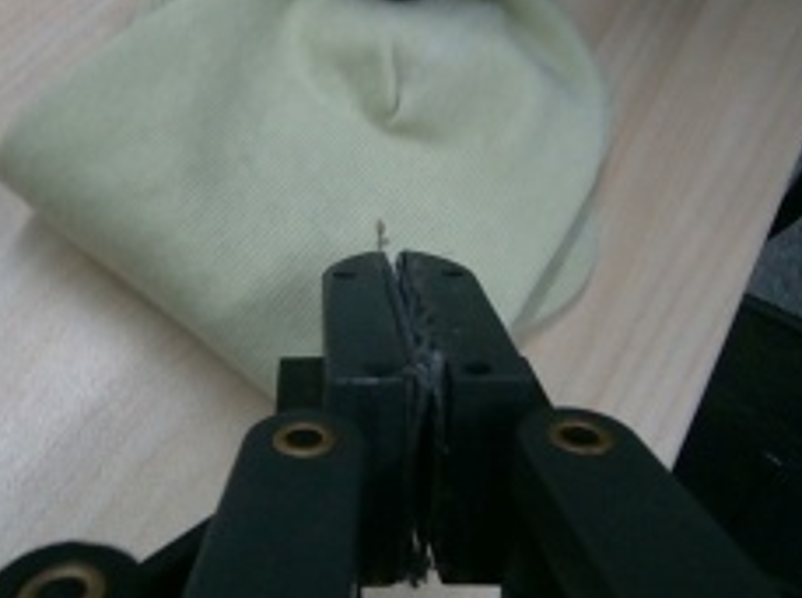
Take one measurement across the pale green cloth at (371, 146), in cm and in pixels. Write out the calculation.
Physical size ≈ 11.0 cm
Edges: (49, 223), (605, 92)
Apparent size = √((605 − 49)² + (223 − 92)²) = 571 px
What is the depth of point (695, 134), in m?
0.176
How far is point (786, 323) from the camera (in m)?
0.382
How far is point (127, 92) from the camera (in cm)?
12.1
